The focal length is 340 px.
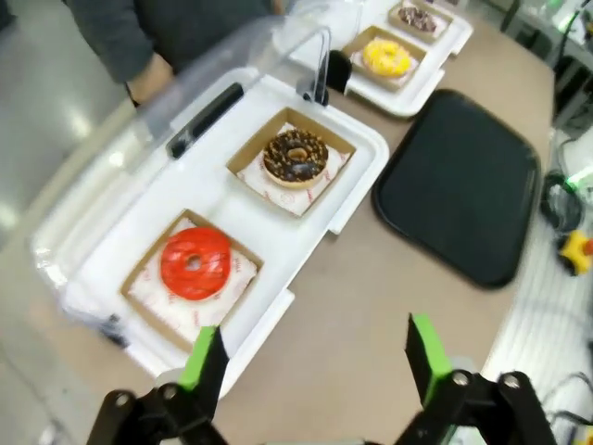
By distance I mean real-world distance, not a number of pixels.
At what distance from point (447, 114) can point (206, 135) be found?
0.431m

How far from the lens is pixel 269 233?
448 mm

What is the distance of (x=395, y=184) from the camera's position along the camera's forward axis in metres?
0.489

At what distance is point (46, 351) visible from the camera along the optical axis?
79.7 centimetres

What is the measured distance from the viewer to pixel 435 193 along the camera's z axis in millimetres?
489

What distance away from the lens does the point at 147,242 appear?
1.423 ft

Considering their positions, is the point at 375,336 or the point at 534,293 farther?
the point at 534,293

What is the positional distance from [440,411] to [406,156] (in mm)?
486

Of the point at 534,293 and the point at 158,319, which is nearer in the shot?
the point at 158,319

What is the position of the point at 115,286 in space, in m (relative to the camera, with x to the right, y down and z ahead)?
(-0.245, 0.079, 0.405)

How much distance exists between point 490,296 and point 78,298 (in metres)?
0.576

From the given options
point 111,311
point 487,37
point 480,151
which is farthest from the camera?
point 487,37

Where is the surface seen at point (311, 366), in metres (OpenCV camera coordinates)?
(0.019, 0.170, 0.387)

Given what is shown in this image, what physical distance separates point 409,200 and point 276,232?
20.2cm

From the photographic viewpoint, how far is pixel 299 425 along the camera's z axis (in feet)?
1.171

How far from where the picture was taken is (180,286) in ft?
1.236

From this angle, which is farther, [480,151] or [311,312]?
[480,151]

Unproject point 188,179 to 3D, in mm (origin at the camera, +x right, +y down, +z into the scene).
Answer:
(-159, -71, 475)

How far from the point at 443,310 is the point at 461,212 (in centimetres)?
15.9

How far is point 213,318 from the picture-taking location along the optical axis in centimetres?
39.6

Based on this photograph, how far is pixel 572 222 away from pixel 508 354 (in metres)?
0.386

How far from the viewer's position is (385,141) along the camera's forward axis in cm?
52.3

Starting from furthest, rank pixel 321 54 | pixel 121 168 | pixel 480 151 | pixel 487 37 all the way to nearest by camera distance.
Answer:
pixel 487 37, pixel 480 151, pixel 321 54, pixel 121 168
